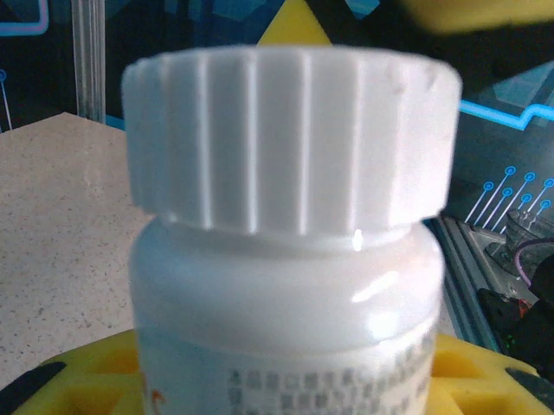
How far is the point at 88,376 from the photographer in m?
0.06

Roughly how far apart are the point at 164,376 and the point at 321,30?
0.12 metres

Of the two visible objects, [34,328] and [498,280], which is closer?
[34,328]

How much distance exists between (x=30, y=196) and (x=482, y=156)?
0.70 metres

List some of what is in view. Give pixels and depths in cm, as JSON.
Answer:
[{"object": "white pill bottle", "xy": [286, 285], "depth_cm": 4.7}, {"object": "ribbed white cap", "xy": [290, 138], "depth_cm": 4.5}]

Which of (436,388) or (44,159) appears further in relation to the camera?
(44,159)

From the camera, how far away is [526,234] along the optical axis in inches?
20.54

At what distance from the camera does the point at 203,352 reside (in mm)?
48

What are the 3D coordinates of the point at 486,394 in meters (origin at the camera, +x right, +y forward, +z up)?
(0.037, 0.059, -0.033)

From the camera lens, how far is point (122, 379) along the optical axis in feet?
0.20

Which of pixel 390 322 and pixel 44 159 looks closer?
pixel 390 322

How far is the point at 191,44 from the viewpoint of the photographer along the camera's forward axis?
602 millimetres

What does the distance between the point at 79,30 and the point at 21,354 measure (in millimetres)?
566

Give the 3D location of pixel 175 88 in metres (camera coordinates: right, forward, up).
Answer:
(-0.014, 0.047, 0.017)

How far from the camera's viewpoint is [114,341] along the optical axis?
0.07 m

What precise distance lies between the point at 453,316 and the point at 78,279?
1.483 ft

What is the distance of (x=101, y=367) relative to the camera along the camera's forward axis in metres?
0.07

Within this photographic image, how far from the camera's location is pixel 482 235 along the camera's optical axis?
646 mm
